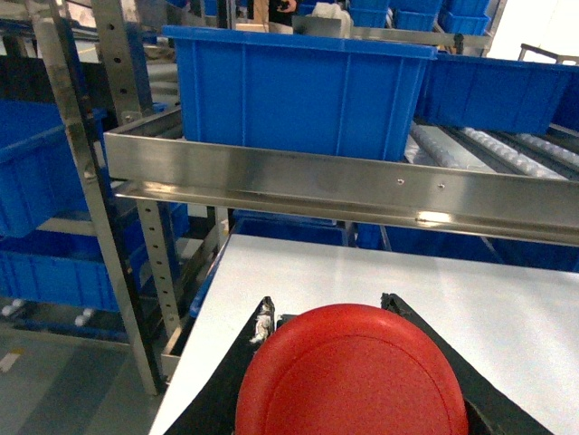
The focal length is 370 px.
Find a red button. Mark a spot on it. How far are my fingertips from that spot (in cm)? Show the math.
Where the fingertips would meet: at (329, 309), depth ~ 10.0 cm
Red button: at (352, 373), depth ~ 6.3 cm
Ahead = object depth - fingertip depth = 6.3 - 10.0 = -3.7 cm
Right of the fingertips ~ 0.1 cm
Down from the fingertips ~ 0.3 cm
Distance = sqrt(ahead**2 + right**2 + down**2) = sqrt((-3.7)**2 + 0.1**2 + 0.3**2) = 3.7 cm
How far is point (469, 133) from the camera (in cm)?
90.4
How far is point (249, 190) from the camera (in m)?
0.532
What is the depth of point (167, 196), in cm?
55.4
